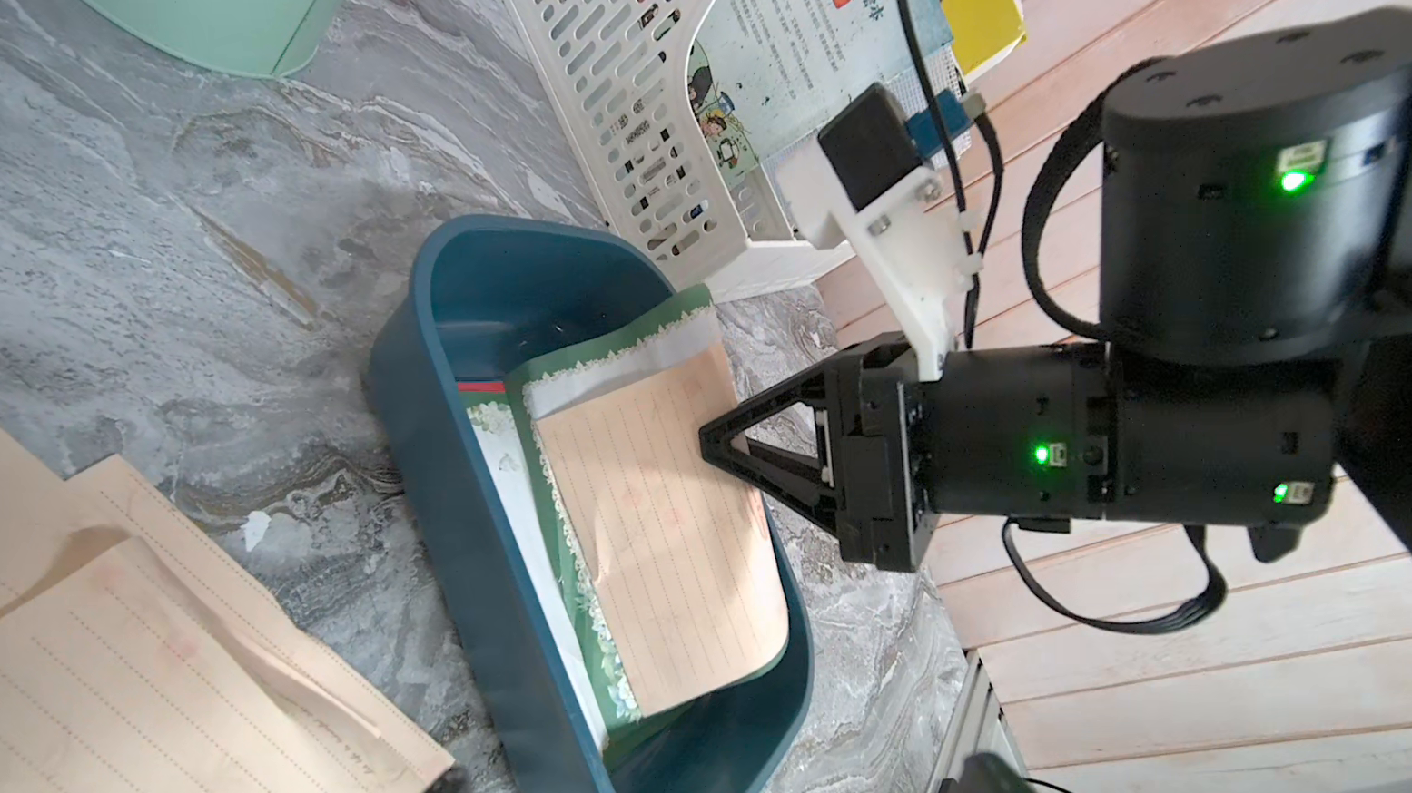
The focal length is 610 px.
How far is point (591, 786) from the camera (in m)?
0.19
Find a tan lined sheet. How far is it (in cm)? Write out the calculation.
Position in the image: (667, 524)
Edges: (628, 387), (738, 680)
Span in the image = sqrt((738 - 628)**2 + (680 - 387)**2) = 313 px
True span ~ 12.2 cm
Distance from the camera = focal length * true span / span in the image = 610 * 12.2 / 313 = 23.8 cm
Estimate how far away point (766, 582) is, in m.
0.26
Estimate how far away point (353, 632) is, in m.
0.21
